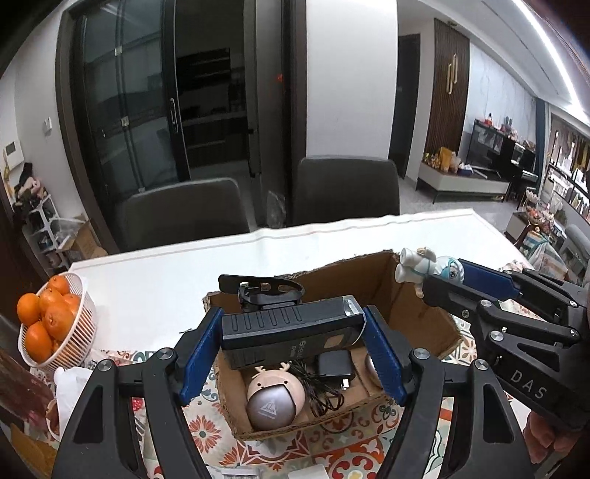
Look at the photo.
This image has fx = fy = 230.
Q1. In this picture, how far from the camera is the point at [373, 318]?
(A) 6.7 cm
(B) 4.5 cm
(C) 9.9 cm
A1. C

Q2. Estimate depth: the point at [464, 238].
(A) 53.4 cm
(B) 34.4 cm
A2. A

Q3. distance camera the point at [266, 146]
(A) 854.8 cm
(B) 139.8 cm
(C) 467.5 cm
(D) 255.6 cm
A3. B

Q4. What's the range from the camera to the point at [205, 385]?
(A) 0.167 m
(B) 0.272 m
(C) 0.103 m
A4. B

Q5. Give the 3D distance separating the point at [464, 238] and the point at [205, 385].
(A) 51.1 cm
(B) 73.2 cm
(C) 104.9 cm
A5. B

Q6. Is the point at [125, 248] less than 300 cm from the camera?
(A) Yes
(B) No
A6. A

